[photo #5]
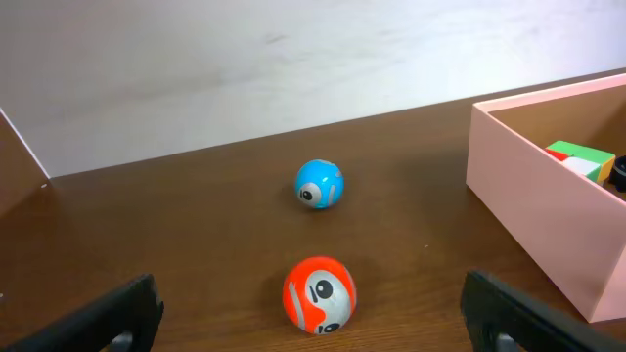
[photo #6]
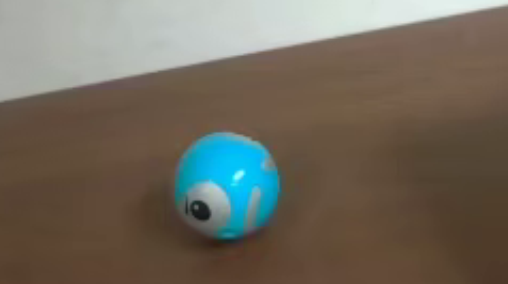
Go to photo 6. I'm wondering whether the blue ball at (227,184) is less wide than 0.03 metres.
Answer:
No
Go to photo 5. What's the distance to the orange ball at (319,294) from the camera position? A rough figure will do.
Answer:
0.23 metres
